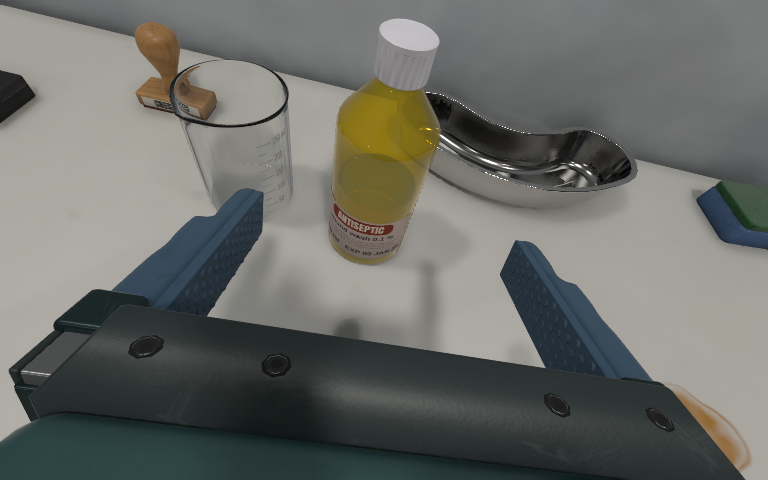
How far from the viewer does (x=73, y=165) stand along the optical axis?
277 mm

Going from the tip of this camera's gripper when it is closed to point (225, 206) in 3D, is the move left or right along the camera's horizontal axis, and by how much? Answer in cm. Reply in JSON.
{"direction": "left", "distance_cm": 6.0}

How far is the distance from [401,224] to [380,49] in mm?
112

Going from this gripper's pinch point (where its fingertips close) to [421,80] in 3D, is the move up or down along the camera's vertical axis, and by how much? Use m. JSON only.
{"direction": "up", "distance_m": 0.076}

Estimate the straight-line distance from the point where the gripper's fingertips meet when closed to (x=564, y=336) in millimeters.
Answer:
78

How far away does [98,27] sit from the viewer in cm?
38.8

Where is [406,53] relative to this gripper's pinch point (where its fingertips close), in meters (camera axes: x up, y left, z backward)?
(0.081, -0.008, 0.001)

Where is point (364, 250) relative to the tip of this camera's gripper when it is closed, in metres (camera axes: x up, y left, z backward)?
(-0.010, 0.017, -0.100)

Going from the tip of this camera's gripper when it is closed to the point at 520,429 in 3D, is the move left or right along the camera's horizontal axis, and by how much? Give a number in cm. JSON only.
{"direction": "right", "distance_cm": 2.0}

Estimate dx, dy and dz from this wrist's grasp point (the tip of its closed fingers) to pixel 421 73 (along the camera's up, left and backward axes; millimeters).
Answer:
(77, -15, -10)

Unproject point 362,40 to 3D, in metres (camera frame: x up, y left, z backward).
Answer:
(0.210, 0.023, -0.359)

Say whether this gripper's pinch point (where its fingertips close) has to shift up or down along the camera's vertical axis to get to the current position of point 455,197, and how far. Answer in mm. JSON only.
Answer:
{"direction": "up", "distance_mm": 39}

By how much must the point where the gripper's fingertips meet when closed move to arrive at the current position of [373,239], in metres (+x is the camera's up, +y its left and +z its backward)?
(-0.002, 0.010, -0.088)

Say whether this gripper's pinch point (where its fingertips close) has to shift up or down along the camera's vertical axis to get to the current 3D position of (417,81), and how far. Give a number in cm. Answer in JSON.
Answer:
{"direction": "up", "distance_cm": 7.4}

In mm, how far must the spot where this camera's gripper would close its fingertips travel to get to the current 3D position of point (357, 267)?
121

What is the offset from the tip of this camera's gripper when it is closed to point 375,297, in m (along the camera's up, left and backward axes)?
(-0.045, 0.009, -0.105)

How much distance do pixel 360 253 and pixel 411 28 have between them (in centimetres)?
14.9

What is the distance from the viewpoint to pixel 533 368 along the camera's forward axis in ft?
0.225

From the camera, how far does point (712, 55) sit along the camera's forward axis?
326 mm

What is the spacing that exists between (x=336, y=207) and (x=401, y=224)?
0.046 metres
